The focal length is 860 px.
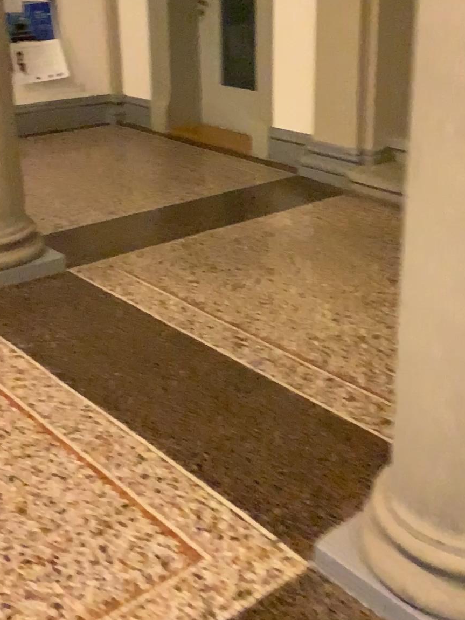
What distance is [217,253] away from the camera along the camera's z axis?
159 inches

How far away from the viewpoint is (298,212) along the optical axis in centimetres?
456

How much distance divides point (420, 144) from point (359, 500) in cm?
109

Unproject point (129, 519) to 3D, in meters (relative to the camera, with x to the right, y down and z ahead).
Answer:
(-0.26, 0.53, 2.27)

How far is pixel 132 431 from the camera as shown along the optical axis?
104 inches

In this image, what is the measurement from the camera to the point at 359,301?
3481 mm

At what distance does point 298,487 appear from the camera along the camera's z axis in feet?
7.78

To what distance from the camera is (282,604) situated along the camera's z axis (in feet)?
6.52

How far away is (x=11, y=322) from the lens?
3.40m

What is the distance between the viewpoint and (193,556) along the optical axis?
2140mm

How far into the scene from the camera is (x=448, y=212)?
160cm

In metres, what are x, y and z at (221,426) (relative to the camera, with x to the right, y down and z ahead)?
(-0.03, 0.35, 2.66)

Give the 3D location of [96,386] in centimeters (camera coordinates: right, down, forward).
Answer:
(-45, 25, 291)

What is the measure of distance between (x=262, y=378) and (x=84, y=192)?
2.38 meters

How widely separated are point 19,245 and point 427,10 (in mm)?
2740
